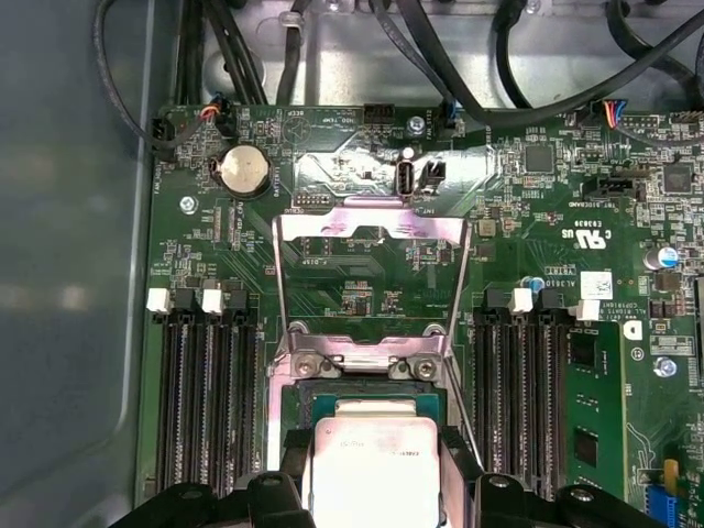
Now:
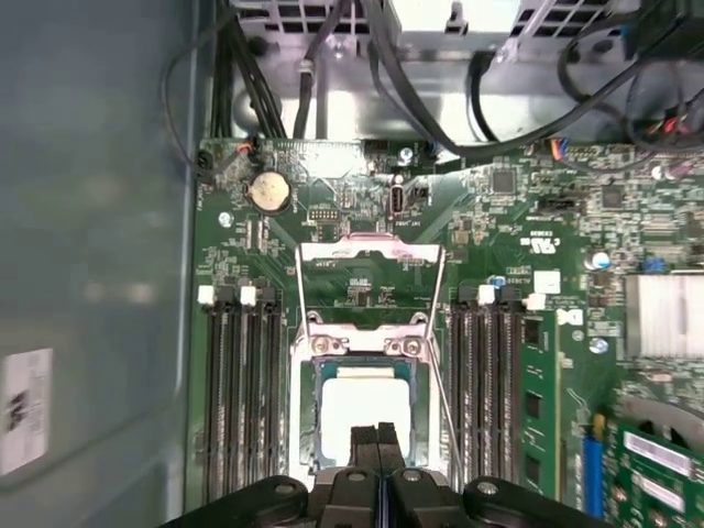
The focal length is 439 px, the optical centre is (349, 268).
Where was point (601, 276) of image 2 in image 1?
[666, 278]
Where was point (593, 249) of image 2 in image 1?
[655, 243]
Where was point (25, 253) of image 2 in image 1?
out of view
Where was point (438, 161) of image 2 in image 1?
[457, 132]
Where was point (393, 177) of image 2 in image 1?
[400, 152]
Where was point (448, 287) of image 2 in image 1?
[470, 292]
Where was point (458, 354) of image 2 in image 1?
[484, 378]
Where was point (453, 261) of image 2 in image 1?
[477, 258]
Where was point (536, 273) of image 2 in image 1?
[582, 274]
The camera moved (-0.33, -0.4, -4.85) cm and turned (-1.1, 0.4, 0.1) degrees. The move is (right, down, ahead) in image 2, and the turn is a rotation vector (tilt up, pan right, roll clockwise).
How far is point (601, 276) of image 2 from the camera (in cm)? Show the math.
Same point in image 1: (666, 278)
Lens distortion: small
Corrected for the turn = (666, 278) rotated by (1.1, -0.4, -0.1) degrees = (661, 269)
Parallax in x = 661 - 601 = 60 px
Pixels from centre = 661 - 349 = 312 px
Depth = (focal length · move right - pixels from centre · move ahead) / parallax = (439 · (-0.33) - 312 · (-4.85)) / 60 = (-144.87 - (-1513.2)) / 60 = 1368.33 / 60 = 22.8 cm
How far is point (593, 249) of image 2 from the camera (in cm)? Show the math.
Same point in image 1: (655, 243)
Lens distortion: small
Corrected for the turn = (655, 243) rotated by (1.1, -0.4, -0.1) degrees = (651, 234)
Parallax in x = 651 - 593 = 58 px
Pixels from centre = 651 - 349 = 302 px
Depth = (focal length · move right - pixels from centre · move ahead) / parallax = (439 · (-0.33) - 302 · (-4.85)) / 58 = (-144.87 - (-1464.7)) / 58 = 1319.83 / 58 = 22.8 cm
